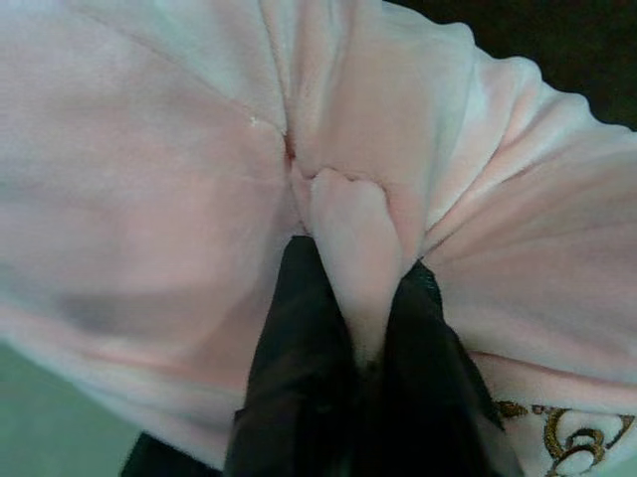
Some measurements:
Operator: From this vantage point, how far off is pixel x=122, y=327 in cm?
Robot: 8.7
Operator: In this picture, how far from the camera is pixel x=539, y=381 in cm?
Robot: 7.9
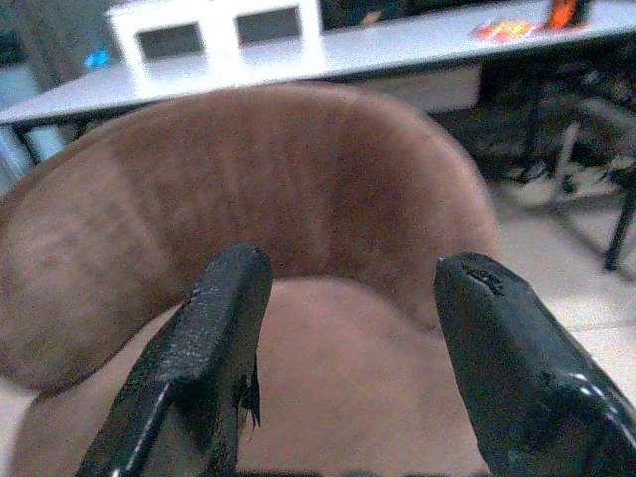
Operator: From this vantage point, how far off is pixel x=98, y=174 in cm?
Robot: 72.7
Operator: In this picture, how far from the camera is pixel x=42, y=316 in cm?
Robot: 63.1
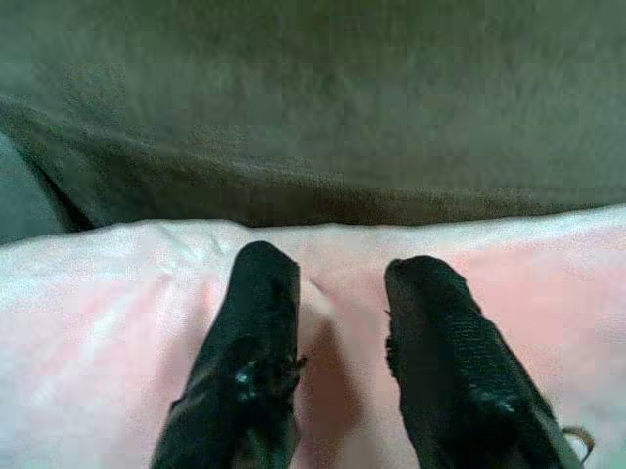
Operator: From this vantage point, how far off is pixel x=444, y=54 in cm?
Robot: 15.2
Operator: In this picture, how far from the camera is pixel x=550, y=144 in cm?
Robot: 15.3
